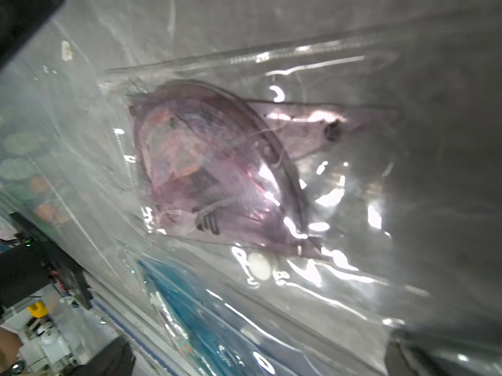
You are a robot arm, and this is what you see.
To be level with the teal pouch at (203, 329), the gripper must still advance 5.9 cm.
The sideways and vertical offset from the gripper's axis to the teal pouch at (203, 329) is 3.5 cm left and 6.4 cm down.
